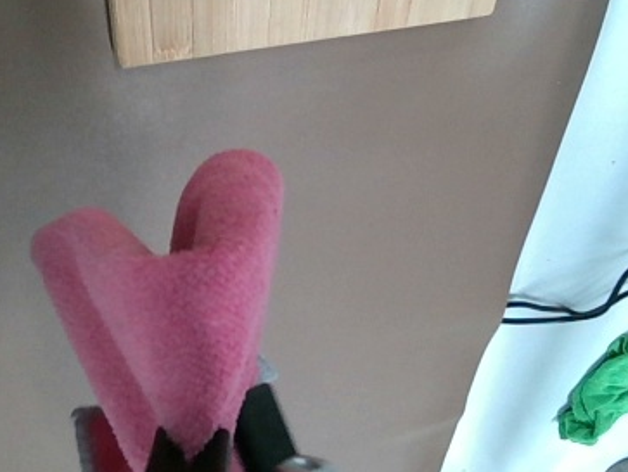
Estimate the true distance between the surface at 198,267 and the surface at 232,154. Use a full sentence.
The distance separating the surface at 198,267 and the surface at 232,154 is roughly 4.0 centimeters.
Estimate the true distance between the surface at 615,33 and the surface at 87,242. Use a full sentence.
The distance separating the surface at 615,33 and the surface at 87,242 is roughly 47.2 centimeters.
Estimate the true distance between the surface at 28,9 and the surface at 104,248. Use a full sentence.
The distance separating the surface at 28,9 and the surface at 104,248 is roughly 21.6 centimeters.
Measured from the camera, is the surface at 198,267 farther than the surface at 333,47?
nope
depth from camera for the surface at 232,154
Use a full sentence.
Seen from the camera, the surface at 232,154 lies at a depth of 18.0 centimeters.
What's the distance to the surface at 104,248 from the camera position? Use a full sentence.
The camera is separated from the surface at 104,248 by 16.5 centimeters.
